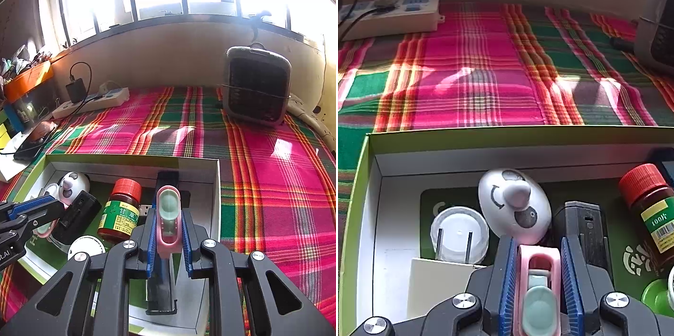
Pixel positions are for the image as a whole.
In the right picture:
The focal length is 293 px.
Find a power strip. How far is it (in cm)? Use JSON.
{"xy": [386, 23], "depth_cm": 27.5}
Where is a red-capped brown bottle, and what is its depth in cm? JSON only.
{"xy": [663, 216], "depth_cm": 14.3}
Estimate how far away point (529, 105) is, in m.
0.232
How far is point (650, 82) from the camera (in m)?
0.305
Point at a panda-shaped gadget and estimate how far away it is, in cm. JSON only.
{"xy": [513, 202], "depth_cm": 14.0}
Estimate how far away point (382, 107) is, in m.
0.200
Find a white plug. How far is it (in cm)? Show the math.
Pixel: (458, 233)
Edge pixels: (430, 231), (489, 237)
Size in pixels = √((489 - 430)² + (237 - 231)²) = 59 px
Actual size ≈ 2.8 cm
Distance from the camera = focal length × actual size / size in pixels = 293 × 2.8 / 59 = 13.9 cm
